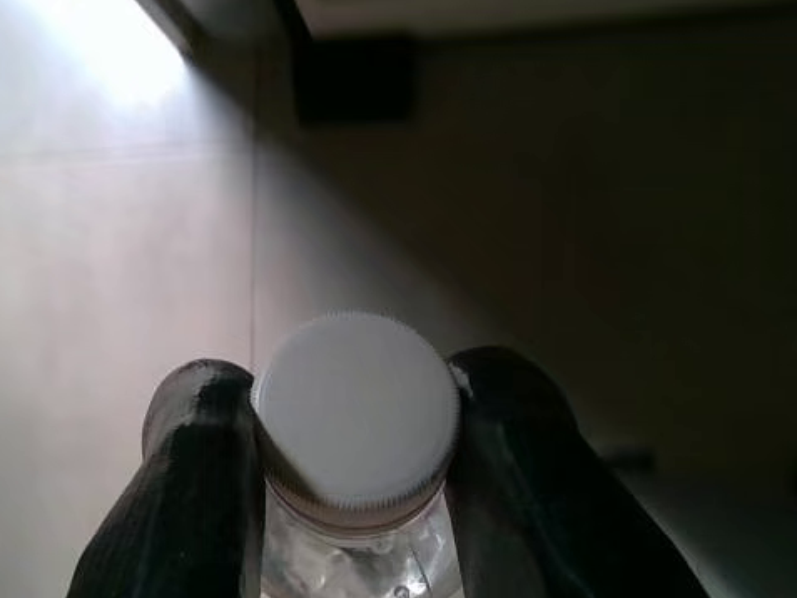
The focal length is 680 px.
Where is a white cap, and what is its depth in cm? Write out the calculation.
Location: (353, 398)
Edges: (339, 315), (378, 529)
Apparent size = √((378 - 339)² + (529 - 315)²) = 218 px
Real size ≈ 2.9 cm
Distance = focal length · real size / apparent size = 680 · 2.9 / 218 = 9.0 cm
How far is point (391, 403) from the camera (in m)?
0.09
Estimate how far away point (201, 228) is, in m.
0.70
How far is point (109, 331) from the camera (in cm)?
72.3
